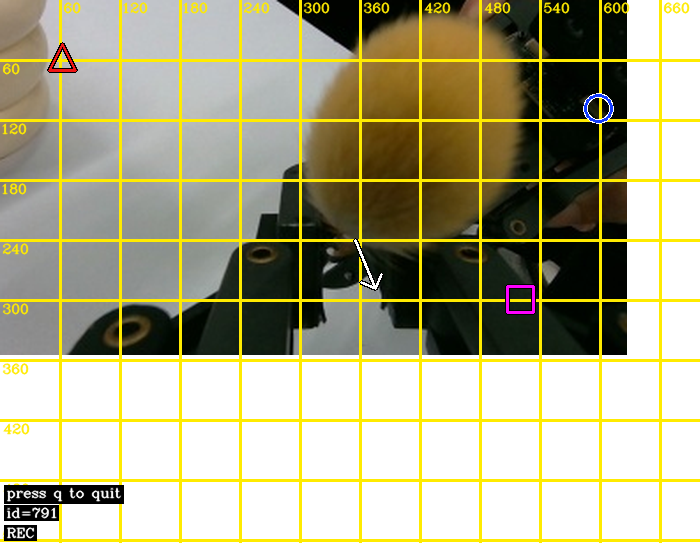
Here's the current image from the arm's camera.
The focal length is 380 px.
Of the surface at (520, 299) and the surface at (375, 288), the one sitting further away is the surface at (375, 288).
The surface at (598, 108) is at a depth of thirteen centimetres.
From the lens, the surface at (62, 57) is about twenty-seven centimetres away.
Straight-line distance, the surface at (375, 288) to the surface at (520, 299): twenty-one centimetres.
